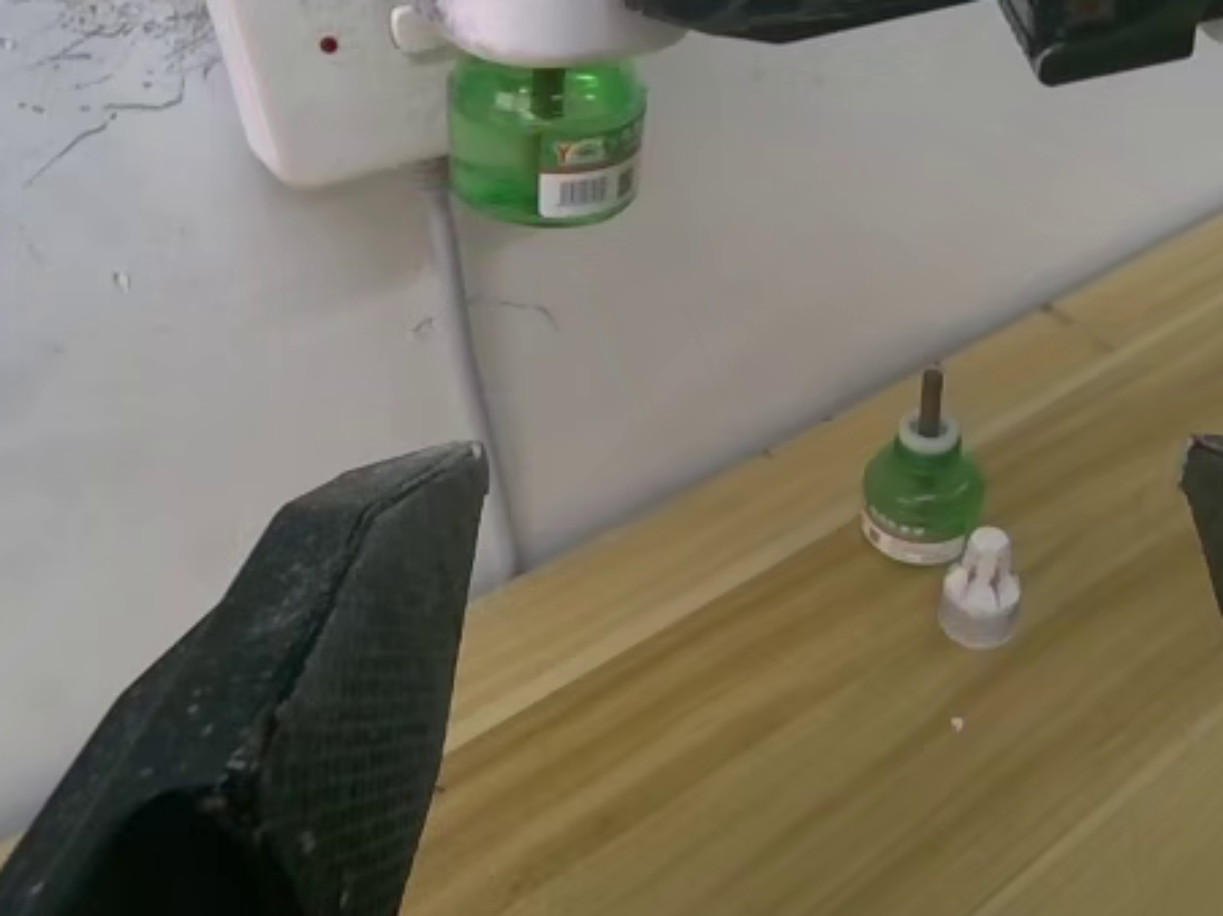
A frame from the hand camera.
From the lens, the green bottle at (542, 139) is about 0.237 meters away.
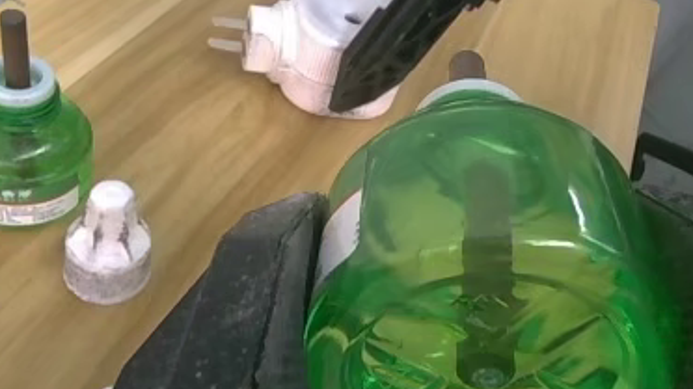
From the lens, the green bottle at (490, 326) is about 0.079 meters away.
